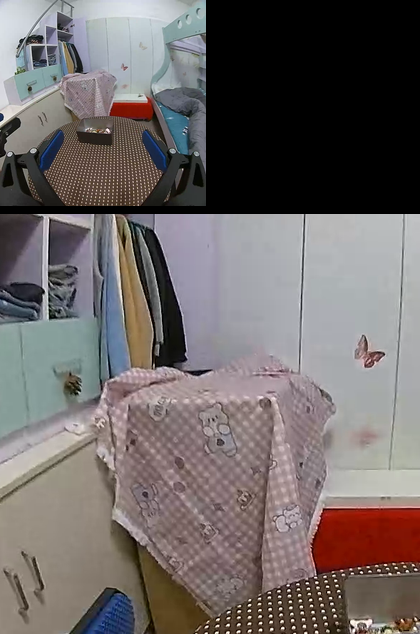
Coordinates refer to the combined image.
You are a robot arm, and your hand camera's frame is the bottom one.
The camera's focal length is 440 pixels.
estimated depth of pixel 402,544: 143 centimeters
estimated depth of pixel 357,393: 169 centimeters
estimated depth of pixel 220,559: 114 centimeters
